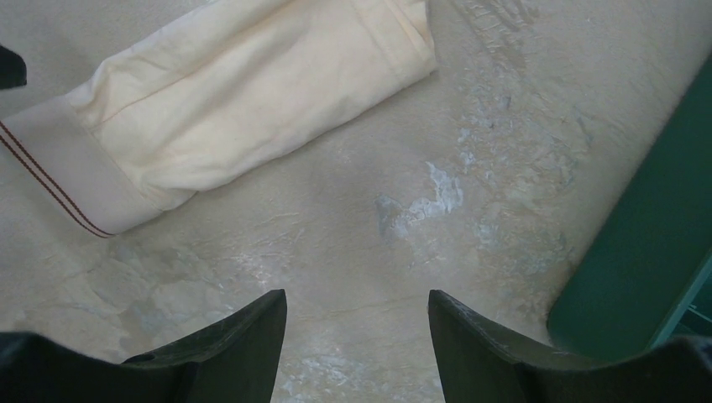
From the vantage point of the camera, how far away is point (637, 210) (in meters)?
0.21

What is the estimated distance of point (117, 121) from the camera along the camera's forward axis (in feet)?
0.64

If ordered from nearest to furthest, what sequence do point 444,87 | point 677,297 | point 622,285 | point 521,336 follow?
1. point 521,336
2. point 677,297
3. point 622,285
4. point 444,87

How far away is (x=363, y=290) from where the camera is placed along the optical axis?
231mm

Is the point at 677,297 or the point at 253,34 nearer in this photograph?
the point at 677,297

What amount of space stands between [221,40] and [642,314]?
24.8 centimetres

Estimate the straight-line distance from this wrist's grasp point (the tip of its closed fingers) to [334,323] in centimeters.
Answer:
9.6

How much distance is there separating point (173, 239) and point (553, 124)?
24.7cm

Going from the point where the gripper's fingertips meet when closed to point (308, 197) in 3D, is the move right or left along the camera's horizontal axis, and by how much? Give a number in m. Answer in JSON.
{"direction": "left", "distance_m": 0.031}

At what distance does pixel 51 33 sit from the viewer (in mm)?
212

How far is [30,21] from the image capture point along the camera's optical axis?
0.21 m

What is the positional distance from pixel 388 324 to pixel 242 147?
141 millimetres

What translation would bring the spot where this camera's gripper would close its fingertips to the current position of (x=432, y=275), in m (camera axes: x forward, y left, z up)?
(0.085, -0.047, -0.008)

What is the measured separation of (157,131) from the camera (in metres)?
0.20

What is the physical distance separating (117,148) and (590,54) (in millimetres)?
283

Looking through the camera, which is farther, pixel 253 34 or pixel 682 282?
pixel 253 34

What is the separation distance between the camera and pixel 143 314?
0.23 metres

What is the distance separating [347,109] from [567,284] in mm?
178

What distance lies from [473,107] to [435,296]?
13.6cm

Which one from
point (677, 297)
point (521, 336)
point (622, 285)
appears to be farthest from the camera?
point (622, 285)

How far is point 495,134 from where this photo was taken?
225 millimetres

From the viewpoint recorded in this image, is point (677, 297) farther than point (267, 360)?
Yes

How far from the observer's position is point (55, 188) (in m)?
0.18

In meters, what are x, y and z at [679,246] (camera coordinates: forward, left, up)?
(0.168, -0.148, -0.019)

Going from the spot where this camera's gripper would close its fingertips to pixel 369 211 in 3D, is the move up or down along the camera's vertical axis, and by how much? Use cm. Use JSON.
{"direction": "up", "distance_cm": 3.3}

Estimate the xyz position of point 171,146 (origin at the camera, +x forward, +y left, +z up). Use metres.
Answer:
(0.203, 0.107, 0.033)

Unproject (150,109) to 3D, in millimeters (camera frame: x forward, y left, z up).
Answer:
(198, 116, 53)
